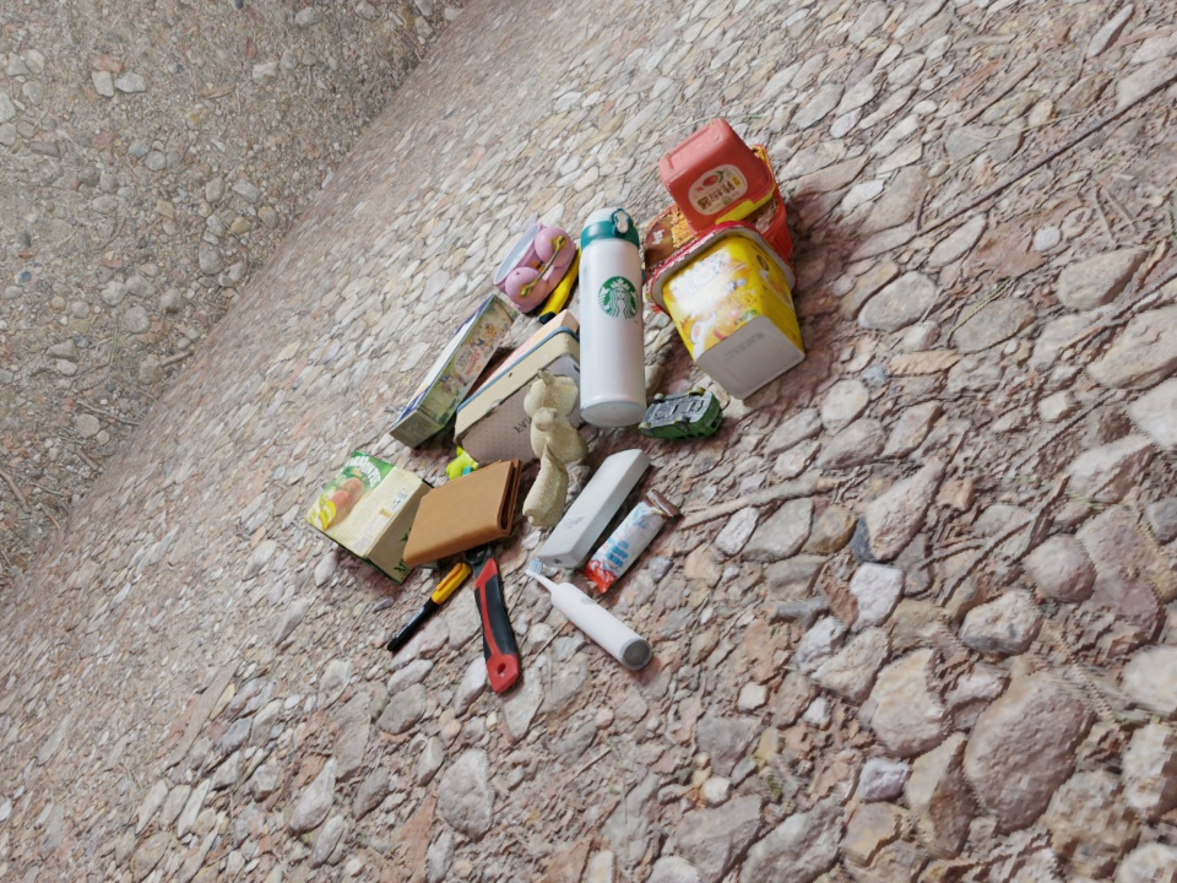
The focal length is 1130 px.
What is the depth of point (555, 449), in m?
1.08
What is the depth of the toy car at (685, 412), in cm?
103.5
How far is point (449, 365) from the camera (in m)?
1.40
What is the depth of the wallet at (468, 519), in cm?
118.9
